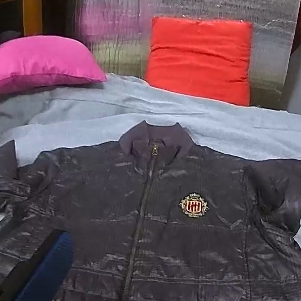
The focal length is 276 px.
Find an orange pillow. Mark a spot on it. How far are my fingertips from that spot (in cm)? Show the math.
Where the fingertips would meet: at (189, 224), depth ≈ 12.9 cm
Orange pillow: at (200, 58), depth ≈ 97.6 cm
Forward = object depth − fingertip depth = 97.6 − 12.9 = 84.7 cm
Right of the fingertips ≈ 4.7 cm
Down from the fingertips ≈ -36.8 cm
Straight-line distance = √(forward² + right² + down²) = √(84.7² + 4.7² + (-36.8)²) = 92.5 cm
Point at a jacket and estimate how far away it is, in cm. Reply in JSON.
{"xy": [164, 260], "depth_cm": 35.6}
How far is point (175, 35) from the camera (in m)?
1.01
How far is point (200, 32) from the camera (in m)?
1.00
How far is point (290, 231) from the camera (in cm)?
38.8
